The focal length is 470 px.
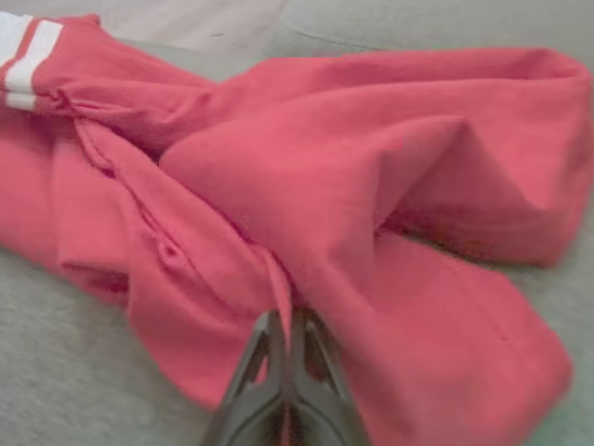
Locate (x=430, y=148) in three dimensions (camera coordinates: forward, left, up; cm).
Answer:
(13.5, -3.7, 2.0)

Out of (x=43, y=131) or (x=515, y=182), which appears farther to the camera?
(x=43, y=131)

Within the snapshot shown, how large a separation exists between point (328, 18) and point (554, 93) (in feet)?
1.030

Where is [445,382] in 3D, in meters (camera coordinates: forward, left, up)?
(0.100, -0.032, -0.035)

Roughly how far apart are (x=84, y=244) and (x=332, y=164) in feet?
0.234

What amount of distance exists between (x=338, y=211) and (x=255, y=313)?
32 mm

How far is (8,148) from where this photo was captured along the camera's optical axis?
172mm

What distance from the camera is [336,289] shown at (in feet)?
0.340

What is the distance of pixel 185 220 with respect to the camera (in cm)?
12.9

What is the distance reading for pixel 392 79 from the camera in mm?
199

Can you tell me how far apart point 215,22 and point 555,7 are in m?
1.117

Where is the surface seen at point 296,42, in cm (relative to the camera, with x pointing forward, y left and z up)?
(46.3, 0.1, 16.7)

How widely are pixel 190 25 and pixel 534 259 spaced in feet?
4.590

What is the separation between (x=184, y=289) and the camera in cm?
11.8

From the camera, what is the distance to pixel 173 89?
0.591 feet

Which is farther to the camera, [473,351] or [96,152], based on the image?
[96,152]

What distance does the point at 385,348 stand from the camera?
0.097 meters

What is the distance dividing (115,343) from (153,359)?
0.013m

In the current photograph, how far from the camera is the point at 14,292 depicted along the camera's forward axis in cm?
14.1

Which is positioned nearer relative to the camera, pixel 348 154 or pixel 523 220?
pixel 348 154

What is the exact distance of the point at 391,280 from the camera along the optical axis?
0.447 feet

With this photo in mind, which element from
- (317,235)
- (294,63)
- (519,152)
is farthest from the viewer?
(294,63)

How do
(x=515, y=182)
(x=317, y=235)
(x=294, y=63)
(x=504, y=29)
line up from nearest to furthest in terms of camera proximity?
(x=317, y=235)
(x=515, y=182)
(x=294, y=63)
(x=504, y=29)
